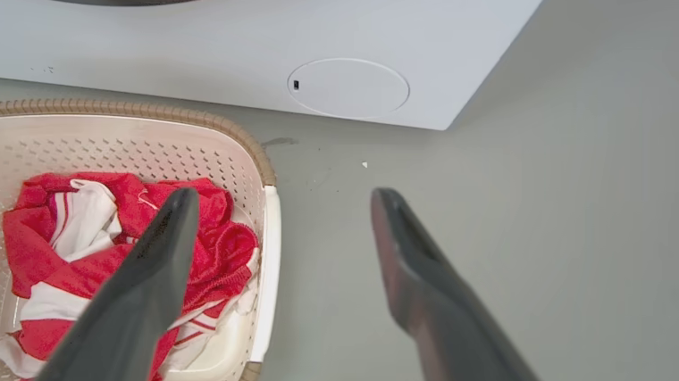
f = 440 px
Q1. Between the surface at <403, 295> and the surface at <505, 165>, which is further from where the shot was taken?
A1. the surface at <505, 165>

Q2. Checking: how far is the surface at <202, 150> from my camera right now?
A2. ~384 millimeters

Q3. Is distance camera to the surface at <493, 3> smaller than 240 millimeters? Return a boolean.
A3. false

Q4. how about the surface at <307, 199>, is it farther than 300 millimeters from the camera
Return a boolean.
A4. true

Q5. Work out how far the surface at <446, 345> is from the camera's viewpoint.
A5. ~77 millimeters

Q6. What is the Euclidean distance between the surface at <446, 345> and the surface at <307, 199>?
A6. ~419 millimeters

